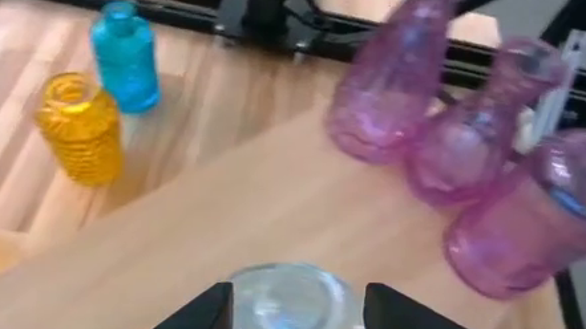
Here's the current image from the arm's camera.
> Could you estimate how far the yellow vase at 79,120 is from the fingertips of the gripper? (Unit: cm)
Around 32.9 cm.
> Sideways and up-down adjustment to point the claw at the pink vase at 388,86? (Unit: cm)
Right by 6.8 cm, up by 4.6 cm.
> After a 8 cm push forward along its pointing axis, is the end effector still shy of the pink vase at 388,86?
Yep.
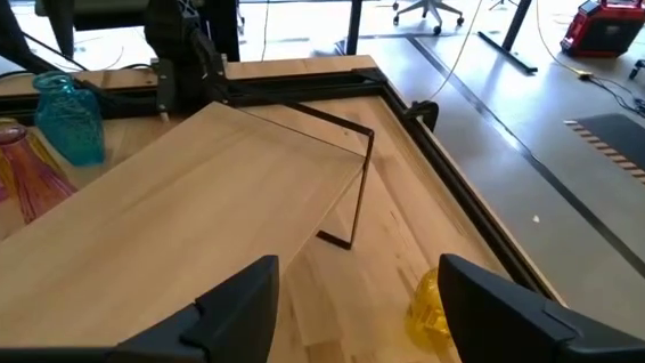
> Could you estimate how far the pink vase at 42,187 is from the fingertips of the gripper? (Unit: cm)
Around 44.2 cm.
